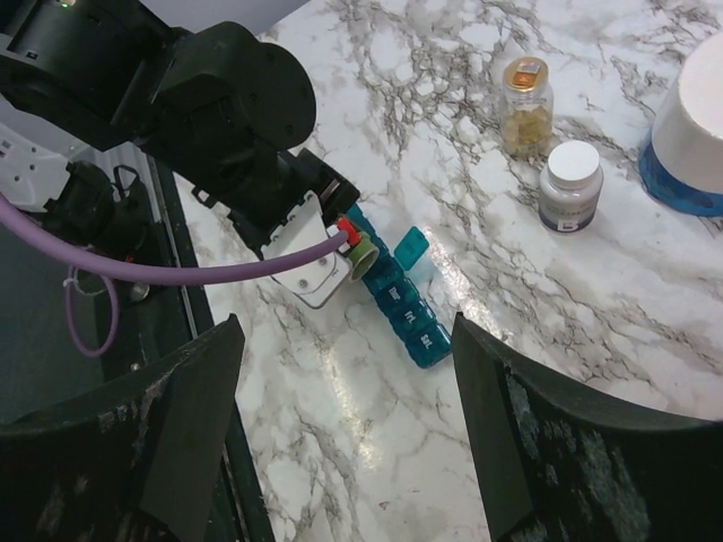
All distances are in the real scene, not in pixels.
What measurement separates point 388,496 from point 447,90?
0.451 meters

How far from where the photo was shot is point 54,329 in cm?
60.0

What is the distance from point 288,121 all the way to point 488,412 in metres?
0.200

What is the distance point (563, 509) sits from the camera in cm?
7.0

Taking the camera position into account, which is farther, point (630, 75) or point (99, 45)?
point (630, 75)

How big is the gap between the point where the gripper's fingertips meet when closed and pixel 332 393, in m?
0.309

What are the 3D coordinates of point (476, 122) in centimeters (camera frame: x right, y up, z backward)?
(12.8, 17.3, -50.6)

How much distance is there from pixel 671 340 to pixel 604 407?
35.8cm

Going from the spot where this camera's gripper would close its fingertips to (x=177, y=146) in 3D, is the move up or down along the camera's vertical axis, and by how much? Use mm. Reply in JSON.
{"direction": "up", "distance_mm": 100}

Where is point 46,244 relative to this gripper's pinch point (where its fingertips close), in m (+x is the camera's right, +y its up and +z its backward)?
(-0.132, 0.032, -0.042)

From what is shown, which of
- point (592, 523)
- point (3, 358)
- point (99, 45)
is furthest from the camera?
point (3, 358)

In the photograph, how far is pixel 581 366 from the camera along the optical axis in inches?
14.83

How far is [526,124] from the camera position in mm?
425

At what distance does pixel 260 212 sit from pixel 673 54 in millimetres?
458

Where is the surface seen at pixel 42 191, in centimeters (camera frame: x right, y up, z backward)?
(-34.0, 8.6, -46.2)

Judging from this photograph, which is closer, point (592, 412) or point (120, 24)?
point (592, 412)

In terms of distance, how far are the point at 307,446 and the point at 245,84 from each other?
1.090ft

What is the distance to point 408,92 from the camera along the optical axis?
1.828 feet

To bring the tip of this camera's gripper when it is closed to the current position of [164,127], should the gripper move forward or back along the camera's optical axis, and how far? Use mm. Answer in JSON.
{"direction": "forward", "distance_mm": 118}

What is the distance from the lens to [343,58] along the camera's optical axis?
61.9 centimetres

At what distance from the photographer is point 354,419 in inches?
16.65

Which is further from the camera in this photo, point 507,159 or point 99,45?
point 507,159

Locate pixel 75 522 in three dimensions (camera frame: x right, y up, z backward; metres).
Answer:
(-0.043, -0.037, -0.065)

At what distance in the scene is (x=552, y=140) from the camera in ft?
1.530

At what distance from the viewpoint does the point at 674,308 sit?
1.213ft

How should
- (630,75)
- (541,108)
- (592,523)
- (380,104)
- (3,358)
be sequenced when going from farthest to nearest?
(3,358) → (380,104) → (630,75) → (541,108) → (592,523)

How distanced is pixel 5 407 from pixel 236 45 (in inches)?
24.13
